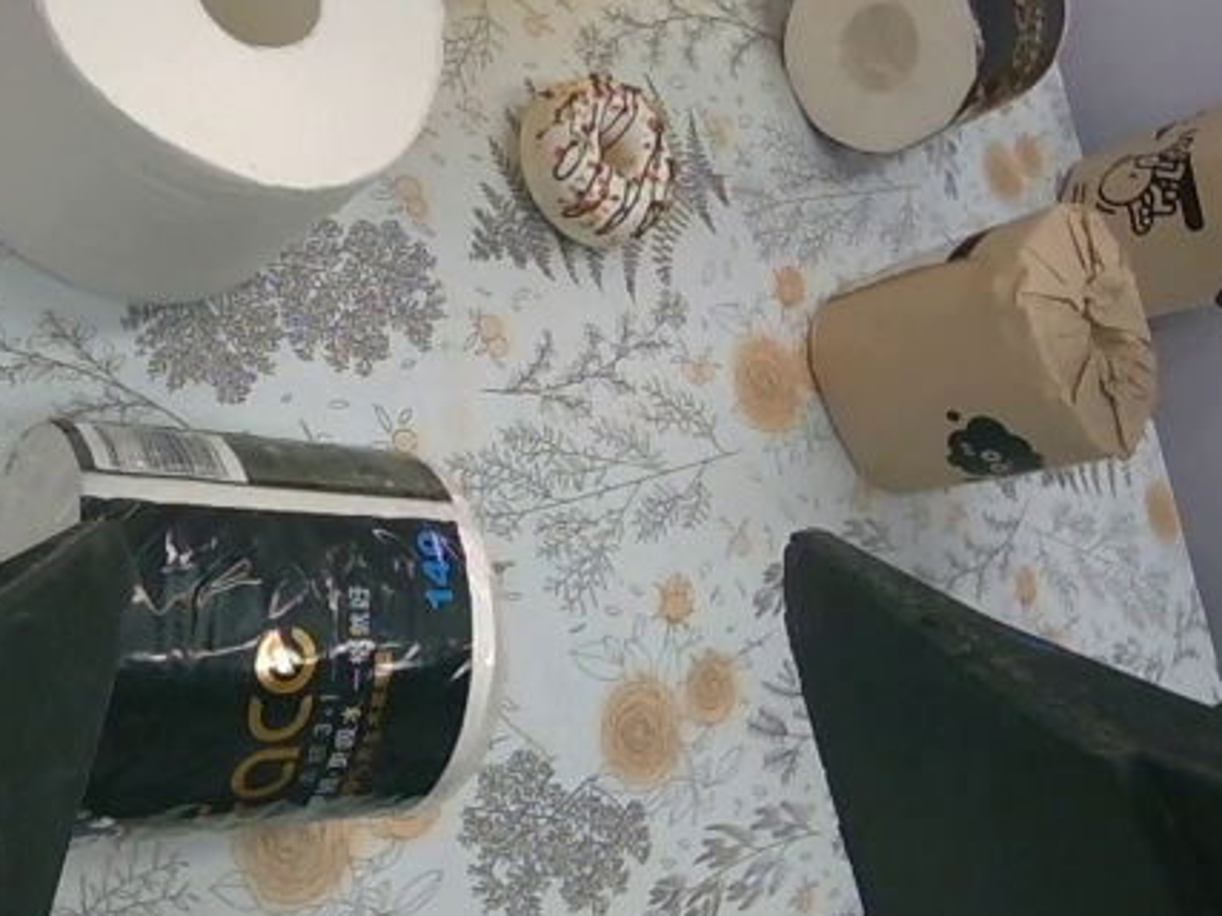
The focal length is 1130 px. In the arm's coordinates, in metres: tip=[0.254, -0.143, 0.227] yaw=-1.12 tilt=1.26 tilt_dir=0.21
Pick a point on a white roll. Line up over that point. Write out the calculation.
White roll: at (187, 32)
Spot straight below the gripper: (158, 629)
Offset right in the image ≈ -0.008 m (measured parallel to the ground, though from here the point appears right of the landing spot)
Offset up in the image ≈ 0.137 m
Image right, in the arm's axes = (cos(yaw), sin(yaw)) = (cos(-1.12), sin(-1.12)) = (0.436, -0.900)
Image up, in the arm's axes = (-sin(yaw), cos(yaw)) = (0.900, 0.436)
Move = offset right × image right + offset up × image up = -0.008 × (0.436, -0.900) + 0.137 × (0.900, 0.436) = (0.120, 0.067) m
New position = tip + move = (0.254, -0.143) + (0.120, 0.067) = (0.374, -0.076) m
Distance to move = √(0.120² + 0.067²) = 0.137 m
Already lined up (within 0.02 m)? 0.137 ≥ 0.02, so no
